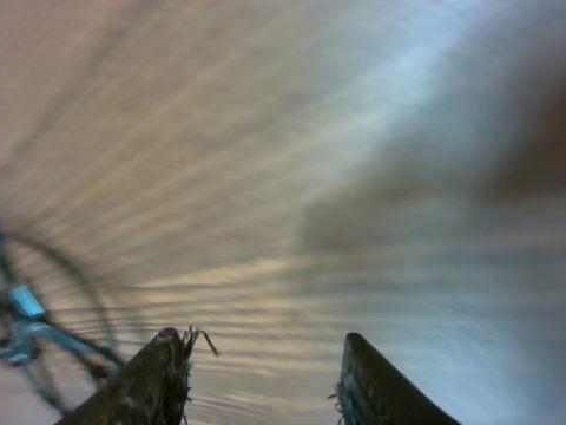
The depth of the point at (307, 398) is 17.0 centimetres.
The estimated depth of the point at (297, 328) from the camera is 16.0 centimetres.
From the camera, the point at (330, 305) is more distant than the point at (446, 189) by 3.2 centimetres.
Of the point at (400, 171) and the point at (195, 281), the shallower in depth is the point at (400, 171).
Measured from the camera, the point at (383, 163) is 12.2 centimetres away.
From the point at (446, 189) to the point at (307, 398) it is 11.1 centimetres.
